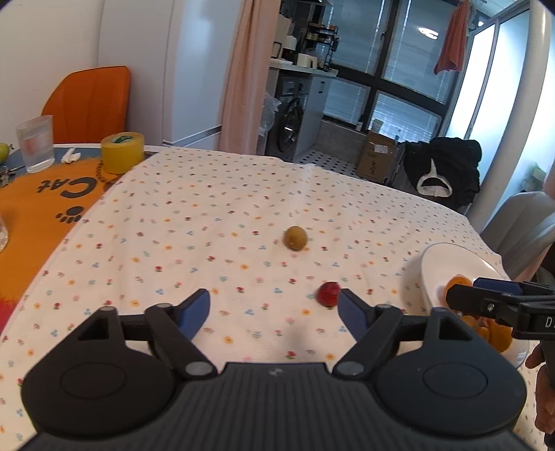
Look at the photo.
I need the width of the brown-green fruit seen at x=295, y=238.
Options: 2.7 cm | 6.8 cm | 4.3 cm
2.7 cm
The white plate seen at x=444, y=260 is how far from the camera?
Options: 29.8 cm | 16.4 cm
29.8 cm
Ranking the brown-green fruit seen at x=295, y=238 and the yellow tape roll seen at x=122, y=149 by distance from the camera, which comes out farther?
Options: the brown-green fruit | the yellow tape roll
the yellow tape roll
